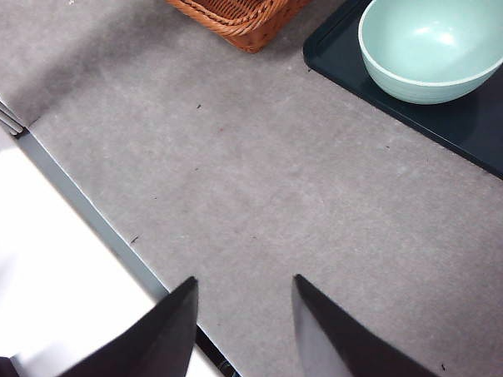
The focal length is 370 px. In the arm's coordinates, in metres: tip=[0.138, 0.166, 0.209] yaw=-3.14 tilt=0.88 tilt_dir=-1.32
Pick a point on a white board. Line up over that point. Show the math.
White board: at (45, 275)
Spot straight below the gripper: (311, 348)
Offset right in the picture: about -0.245 m
Offset up in the picture: about 0.068 m
Picture right, in the arm's axes = (cos(yaw), sin(yaw)) = (cos(-3.14), sin(-3.14)) = (-1.000, -0.002)
Picture up, in the arm's axes = (-sin(yaw), cos(yaw)) = (0.002, -1.000)
Move = offset right * picture right + offset up * picture up = -0.245 * (-1.000, -0.002) + 0.068 * (0.002, -1.000) = (0.245, -0.068) m
Goal = tip + move = (0.138, 0.166) + (0.245, -0.068) = (0.383, 0.098) m
Length of the move = sqrt(0.245^2 + (-0.068)^2) = 0.254 m
Lined up before the move (within 0.02 m)? 0.254 >= 0.02, so no
